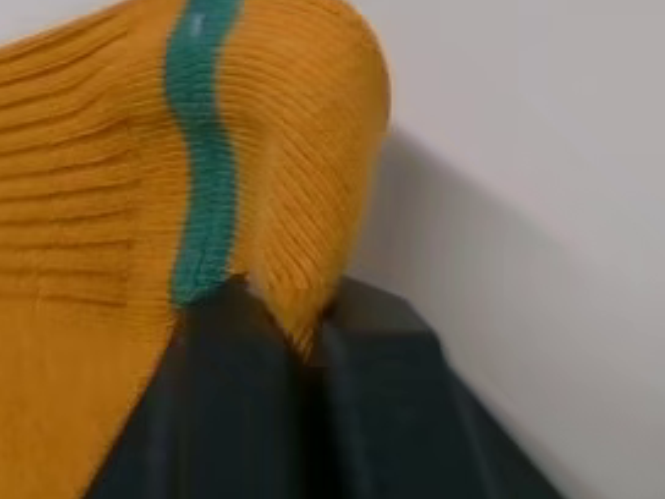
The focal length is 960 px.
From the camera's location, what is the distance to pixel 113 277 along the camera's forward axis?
0.357 feet

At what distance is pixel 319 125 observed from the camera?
0.309 feet

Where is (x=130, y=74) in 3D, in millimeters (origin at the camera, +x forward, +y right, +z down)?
(109, -24, -20)

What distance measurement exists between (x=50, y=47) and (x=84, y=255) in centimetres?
2.9

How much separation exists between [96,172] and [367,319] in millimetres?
47

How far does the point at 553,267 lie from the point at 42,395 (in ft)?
0.188

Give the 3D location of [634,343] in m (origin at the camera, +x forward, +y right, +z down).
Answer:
(0.104, 0.031, 0.010)

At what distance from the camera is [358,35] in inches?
3.77

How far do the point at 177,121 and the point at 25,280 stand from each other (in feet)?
0.086

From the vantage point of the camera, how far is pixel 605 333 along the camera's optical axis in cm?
10.5

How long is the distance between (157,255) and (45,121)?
25 millimetres

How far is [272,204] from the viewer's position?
95 millimetres

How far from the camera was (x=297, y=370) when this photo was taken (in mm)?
77

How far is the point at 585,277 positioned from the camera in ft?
0.353

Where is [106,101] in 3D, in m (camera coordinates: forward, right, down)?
(0.113, -0.027, -0.018)

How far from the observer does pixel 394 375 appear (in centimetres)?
7.4

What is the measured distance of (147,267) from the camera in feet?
0.353

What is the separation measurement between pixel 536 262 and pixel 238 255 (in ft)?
0.107
